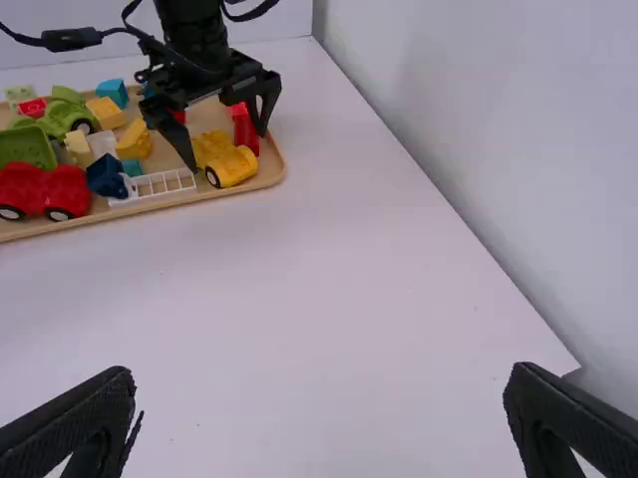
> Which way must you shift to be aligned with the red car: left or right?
Left.
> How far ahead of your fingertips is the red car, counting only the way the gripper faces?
31.8 cm.
